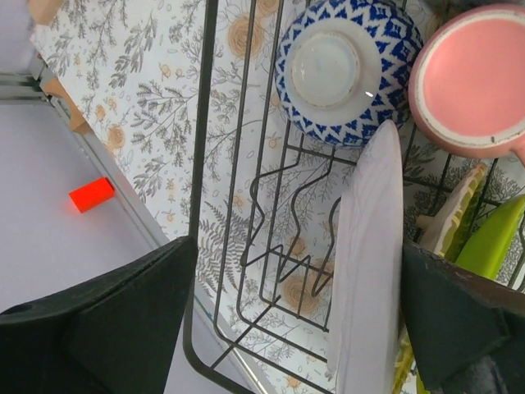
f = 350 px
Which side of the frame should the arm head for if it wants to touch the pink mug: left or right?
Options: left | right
right
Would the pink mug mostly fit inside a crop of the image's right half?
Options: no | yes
yes
